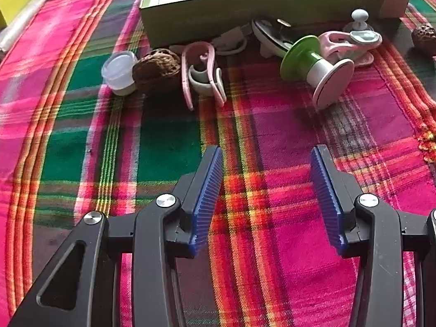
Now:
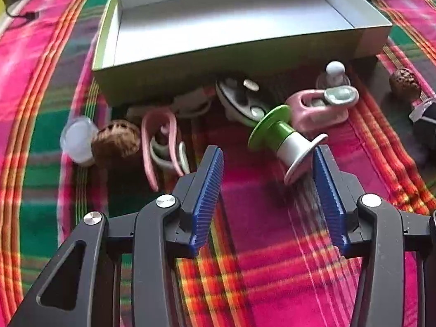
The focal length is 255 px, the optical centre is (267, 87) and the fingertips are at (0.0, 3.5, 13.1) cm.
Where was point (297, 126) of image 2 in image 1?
[325, 60]
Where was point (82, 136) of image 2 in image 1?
[124, 64]
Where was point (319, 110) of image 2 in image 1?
[345, 46]
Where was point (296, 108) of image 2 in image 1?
[324, 44]
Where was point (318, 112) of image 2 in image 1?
[345, 48]
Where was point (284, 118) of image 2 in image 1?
[313, 48]
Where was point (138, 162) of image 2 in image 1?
[176, 85]
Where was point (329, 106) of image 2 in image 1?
[355, 44]
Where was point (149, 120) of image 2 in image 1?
[189, 51]
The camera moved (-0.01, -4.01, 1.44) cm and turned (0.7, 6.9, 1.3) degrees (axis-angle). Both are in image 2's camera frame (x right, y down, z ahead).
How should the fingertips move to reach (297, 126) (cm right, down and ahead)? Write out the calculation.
Same point in image 1: (325, 60)
Lens distortion: small
With the camera's turn undone = (325, 60) rotated by (-0.7, -6.9, -1.3) degrees = (293, 63)
Parallax in y = 63 - 126 = -63 px
Pixels from centre = 63 - 87 = -24 px
Depth = (focal length × move down - pixels from centre × move ahead) / parallax = (255 × (-4.01) - (-24) × 1.44) / (-63) = (-1022.55 - (-34.56)) / (-63) = -987.99 / (-63) = 15.7 cm
Right of the camera = (x - centre x) × depth / focal length = (297 - 267) × 15.7 / 255 = 1.8 cm
Down from the camera = (y - centre y) × depth / focal length = (126 - 87) × 15.7 / 255 = 2.4 cm
Offset = (right, down, depth) - fingertips = (1.8, 2.4, 15.7) - (0.0, 3.5, 13.1) = (1.8, -1.1, 2.6) cm
Between the fingers? no
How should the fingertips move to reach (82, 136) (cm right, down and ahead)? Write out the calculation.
Same point in image 1: (124, 64)
Lens distortion: too large to triangulate
Estimated depth ≈ 12.3 cm
Right of the camera ≈ -11.2 cm
Down from the camera ≈ 3.0 cm
Offset = (right, down, depth) - fingertips = (-11.2, 3.0, 12.3) - (0.0, 3.5, 13.1) = (-11.2, -0.5, -0.8) cm
Between the fingers? no
